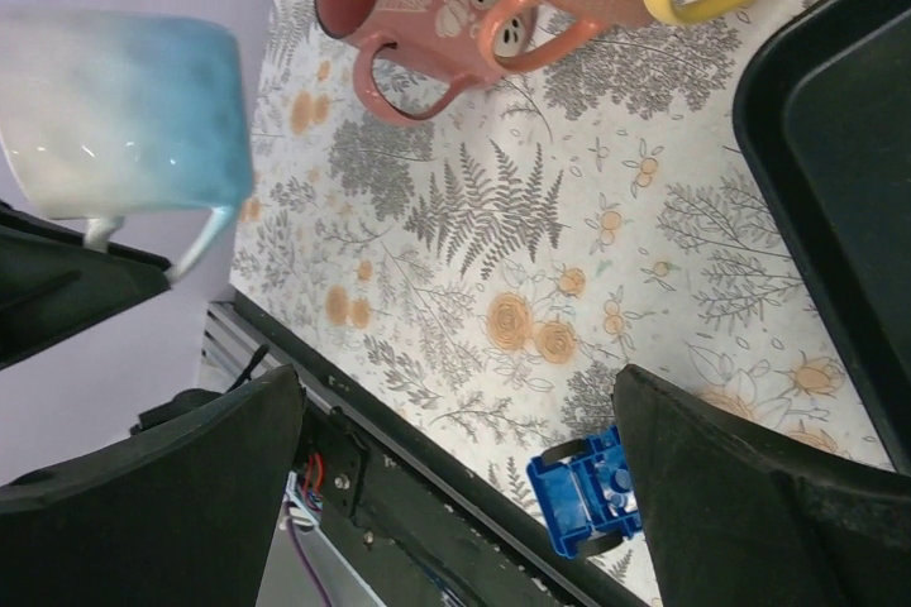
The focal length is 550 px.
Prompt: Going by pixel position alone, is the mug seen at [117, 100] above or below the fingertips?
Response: In the shot, the mug seen at [117, 100] is above the fingertips.

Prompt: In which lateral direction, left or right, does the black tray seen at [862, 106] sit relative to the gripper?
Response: I'd say right.

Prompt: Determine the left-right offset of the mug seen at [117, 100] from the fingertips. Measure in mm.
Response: About 136 millimeters left.

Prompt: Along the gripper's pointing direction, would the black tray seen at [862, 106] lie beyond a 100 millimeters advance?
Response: Yes.

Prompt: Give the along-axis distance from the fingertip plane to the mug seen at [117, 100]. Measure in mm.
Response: Approximately 121 millimeters.

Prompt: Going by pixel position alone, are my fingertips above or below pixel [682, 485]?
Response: The fingertips appear above pixel [682, 485] in the picture.

